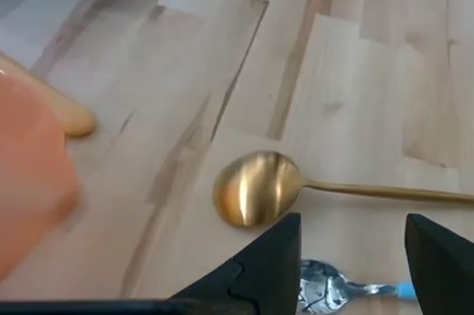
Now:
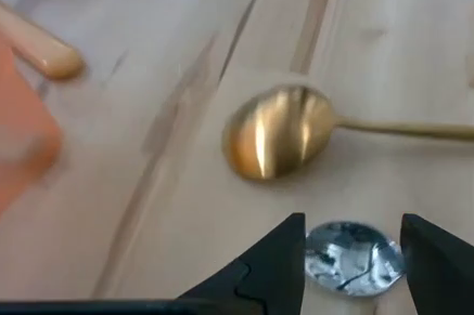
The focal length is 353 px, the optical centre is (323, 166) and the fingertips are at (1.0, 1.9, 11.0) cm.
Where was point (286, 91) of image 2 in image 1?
[264, 156]
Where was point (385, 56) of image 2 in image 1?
[342, 127]
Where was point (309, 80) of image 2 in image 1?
[282, 145]
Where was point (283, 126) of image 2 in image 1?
[261, 184]
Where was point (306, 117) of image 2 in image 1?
[279, 178]
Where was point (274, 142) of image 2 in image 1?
[254, 197]
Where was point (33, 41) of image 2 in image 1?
[55, 104]
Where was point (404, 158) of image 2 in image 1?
[354, 212]
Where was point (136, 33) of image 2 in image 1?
[139, 97]
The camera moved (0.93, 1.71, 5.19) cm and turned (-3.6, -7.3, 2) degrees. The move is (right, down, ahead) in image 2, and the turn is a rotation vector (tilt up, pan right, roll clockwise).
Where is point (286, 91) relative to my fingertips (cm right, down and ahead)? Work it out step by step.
Match in image 1: (264, 156)
Lens distortion: small
Without the rotation = (264, 156) rotated by (3.6, 7.3, -2) degrees = (309, 135)
Disparity in y = 135 − 91 = 44 px
Pixels from centre = 135 − 166 = -31 px
Depth = (focal length × move down − pixels from centre × move ahead) / disparity = (353 × 1.71 − (-31) × 5.19) / 44 = (603.63 − (-160.89)) / 44 = 764.52 / 44 = 17.4 cm
Right of the camera = (x − centre x) × depth / focal length = (286 − 323) × 17.4 / 353 = -1.8 cm
Down from the camera = (y − centre y) × depth / focal length = (91 − 166) × 17.4 / 353 = -3.7 cm
Offset = (right, down, depth) − fingertips = (-1.8, -3.7, 17.4) − (1.0, 1.9, 11.0) = (-2.8, -5.6, 6.4) cm
If I closed now, would that point be between the fingertips? no
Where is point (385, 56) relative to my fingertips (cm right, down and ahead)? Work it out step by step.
Match in image 1: (342, 127)
Lens distortion: small
Without the rotation = (342, 127) rotated by (3.6, 7.3, -2) degrees = (386, 102)
Disparity in y = 102 − 56 = 46 px
Pixels from centre = 102 − 166 = -64 px
Depth = (focal length × move down − pixels from centre × move ahead) / disparity = (353 × 1.71 − (-64) × 5.19) / 46 = (603.63 − (-332.16)) / 46 = 935.79 / 46 = 20.3 cm
Right of the camera = (x − centre x) × depth / focal length = (385 − 323) × 20.3 / 353 = 3.6 cm
Down from the camera = (y − centre y) × depth / focal length = (56 − 166) × 20.3 / 353 = -6.3 cm
Offset = (right, down, depth) − fingertips = (3.6, -6.3, 20.3) − (1.0, 1.9, 11.0) = (2.6, -8.2, 9.3) cm
If I closed now, would that point be between the fingertips? no
